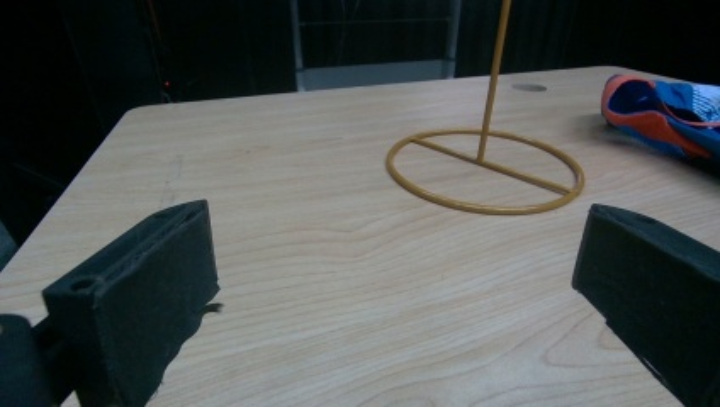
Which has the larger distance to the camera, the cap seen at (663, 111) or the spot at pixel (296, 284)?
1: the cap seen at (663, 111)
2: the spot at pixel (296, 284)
1
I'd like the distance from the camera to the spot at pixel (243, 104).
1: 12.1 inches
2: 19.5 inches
2
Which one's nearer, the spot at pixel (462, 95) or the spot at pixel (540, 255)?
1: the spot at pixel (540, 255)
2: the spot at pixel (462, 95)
1
